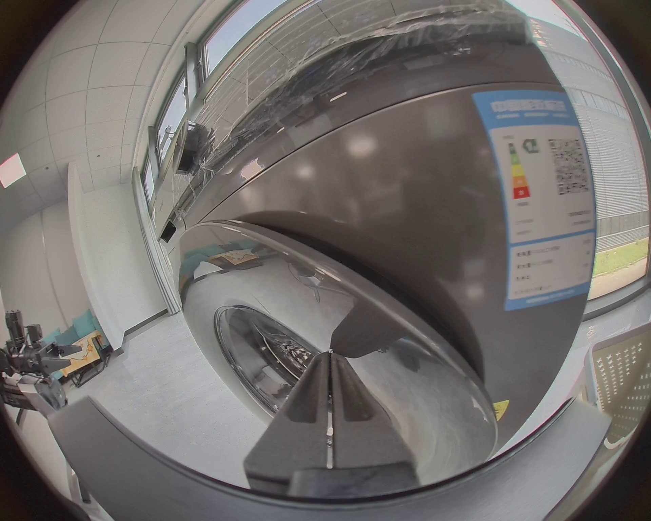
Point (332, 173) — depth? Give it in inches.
3
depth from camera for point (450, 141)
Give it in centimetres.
6
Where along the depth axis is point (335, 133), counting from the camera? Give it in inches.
3
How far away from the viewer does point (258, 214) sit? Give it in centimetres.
12
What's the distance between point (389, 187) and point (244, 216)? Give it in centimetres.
11
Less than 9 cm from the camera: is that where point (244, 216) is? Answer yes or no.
No
